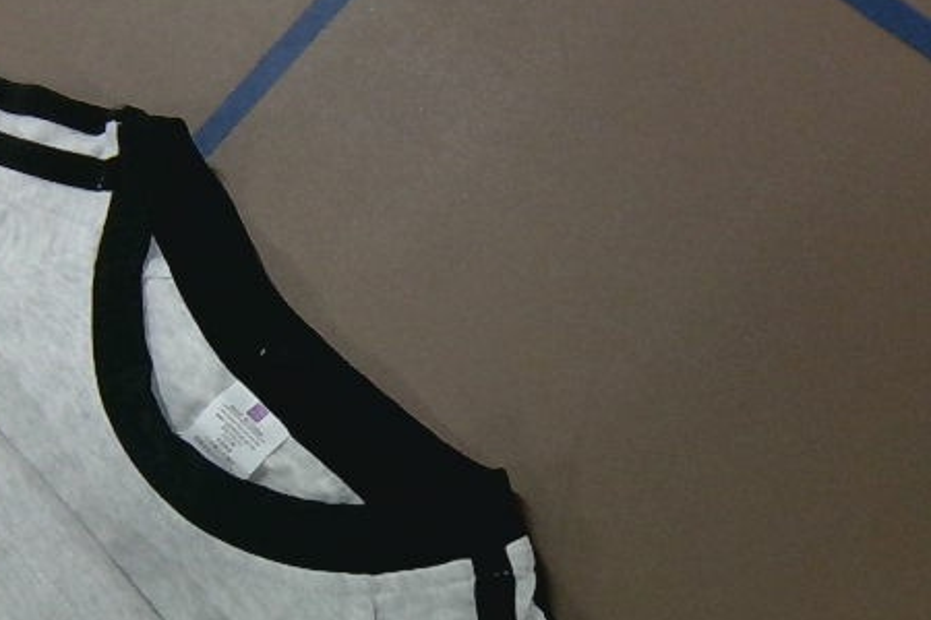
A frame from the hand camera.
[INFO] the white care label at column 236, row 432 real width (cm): 2.6
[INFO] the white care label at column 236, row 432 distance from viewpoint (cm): 30.3
